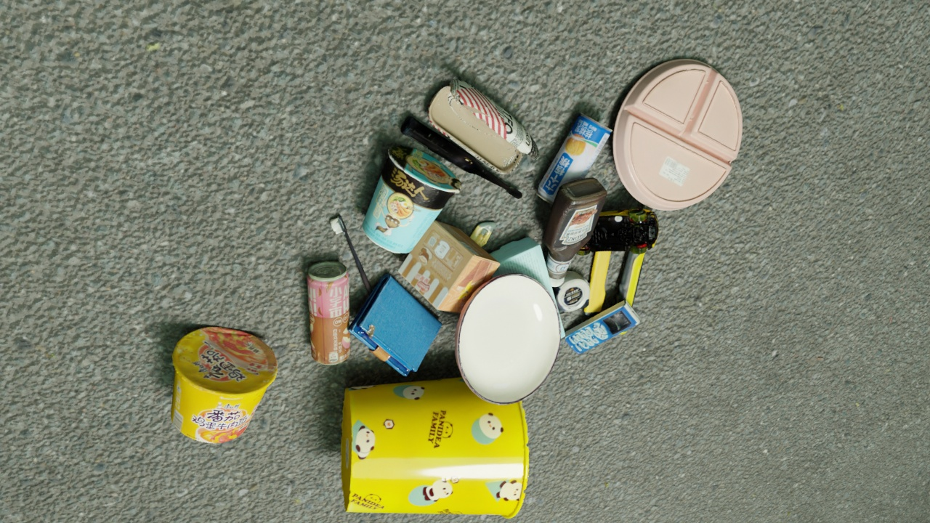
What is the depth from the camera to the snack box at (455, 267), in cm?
96.0
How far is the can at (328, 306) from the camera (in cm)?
96.7
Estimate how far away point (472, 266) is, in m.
1.019
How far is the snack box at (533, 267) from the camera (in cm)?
105.0
